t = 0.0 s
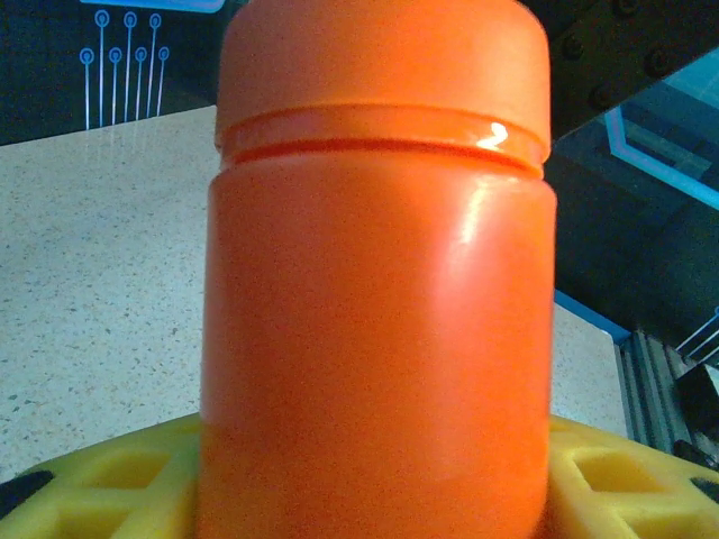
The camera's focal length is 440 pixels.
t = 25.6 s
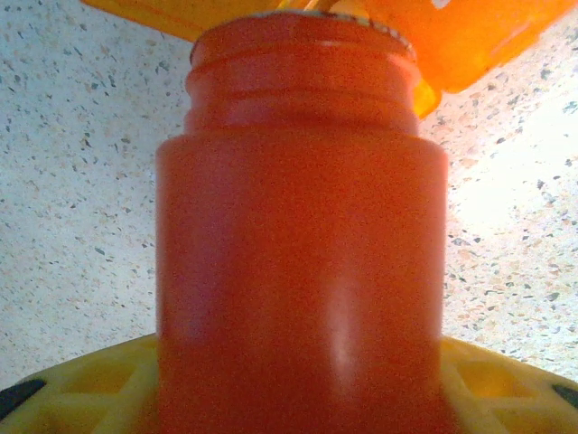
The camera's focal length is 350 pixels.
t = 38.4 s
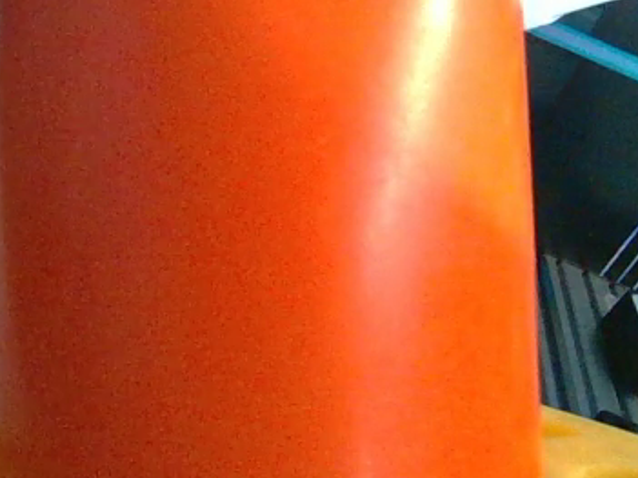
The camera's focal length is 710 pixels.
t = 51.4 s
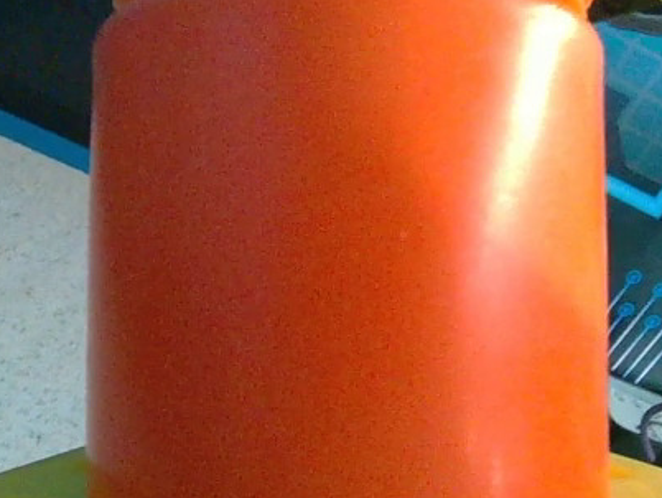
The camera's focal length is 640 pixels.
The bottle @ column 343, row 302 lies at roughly 4.9 centimeters from the camera.
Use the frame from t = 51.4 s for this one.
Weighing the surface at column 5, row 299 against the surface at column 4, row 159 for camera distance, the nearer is the surface at column 5, row 299.
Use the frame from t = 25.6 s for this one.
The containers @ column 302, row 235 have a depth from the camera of 5.4 centimeters.
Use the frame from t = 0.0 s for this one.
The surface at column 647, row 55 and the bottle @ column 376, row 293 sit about 9.9 centimeters from each other.
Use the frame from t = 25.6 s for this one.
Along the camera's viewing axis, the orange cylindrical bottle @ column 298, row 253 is 5.4 centimeters out.
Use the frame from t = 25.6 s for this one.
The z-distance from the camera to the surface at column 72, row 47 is 11.8 centimeters.
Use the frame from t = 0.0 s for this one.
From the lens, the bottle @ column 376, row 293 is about 4.8 centimeters away.
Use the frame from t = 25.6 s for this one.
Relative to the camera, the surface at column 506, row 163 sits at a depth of 10.5 centimeters.
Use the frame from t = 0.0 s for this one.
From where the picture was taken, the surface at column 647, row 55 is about 10.1 centimeters away.
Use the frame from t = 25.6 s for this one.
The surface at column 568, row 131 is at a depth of 9.6 centimeters.
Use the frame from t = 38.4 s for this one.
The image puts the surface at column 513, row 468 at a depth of 5.9 centimeters.
